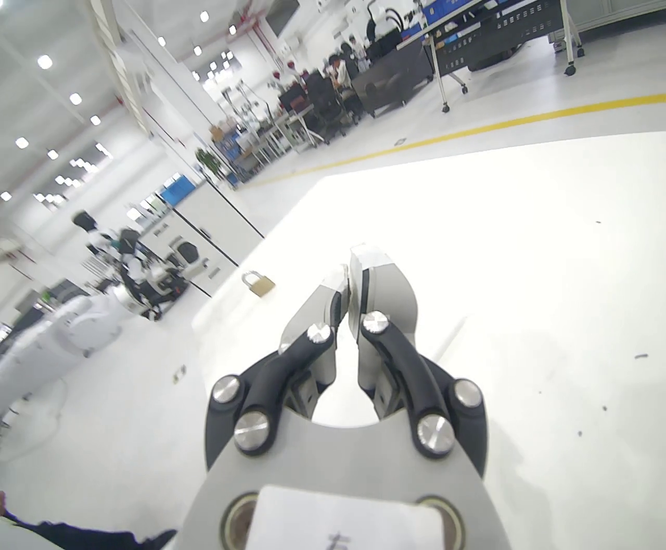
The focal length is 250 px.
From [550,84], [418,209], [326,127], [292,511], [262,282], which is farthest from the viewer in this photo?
[326,127]

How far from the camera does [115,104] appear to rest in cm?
509.4

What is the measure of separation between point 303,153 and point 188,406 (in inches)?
204.71

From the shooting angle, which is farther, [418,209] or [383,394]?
[418,209]

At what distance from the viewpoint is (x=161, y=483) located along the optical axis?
135.1 centimetres

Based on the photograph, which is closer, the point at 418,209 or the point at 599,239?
the point at 599,239

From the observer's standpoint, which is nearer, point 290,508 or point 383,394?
point 290,508

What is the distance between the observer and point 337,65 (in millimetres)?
4498

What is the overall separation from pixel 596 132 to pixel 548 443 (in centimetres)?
181.4

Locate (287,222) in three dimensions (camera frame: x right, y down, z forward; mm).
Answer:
(-148, -118, 739)

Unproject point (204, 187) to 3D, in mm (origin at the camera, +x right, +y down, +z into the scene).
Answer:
(-1307, -735, 2376)

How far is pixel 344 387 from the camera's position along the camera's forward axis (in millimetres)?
270

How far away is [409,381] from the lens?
6.8 cm

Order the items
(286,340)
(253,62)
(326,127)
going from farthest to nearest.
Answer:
(253,62), (326,127), (286,340)

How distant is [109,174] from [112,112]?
4.583 feet

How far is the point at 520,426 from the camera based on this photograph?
0.551 feet

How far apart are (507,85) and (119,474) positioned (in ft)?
15.018

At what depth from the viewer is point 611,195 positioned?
234 millimetres

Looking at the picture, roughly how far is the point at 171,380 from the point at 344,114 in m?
5.044

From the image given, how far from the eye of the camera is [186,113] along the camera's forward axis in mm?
4642

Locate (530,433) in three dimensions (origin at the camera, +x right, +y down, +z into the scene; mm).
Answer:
(134, 119, 162)

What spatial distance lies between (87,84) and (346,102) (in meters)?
4.845

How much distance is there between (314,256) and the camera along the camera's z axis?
508 mm
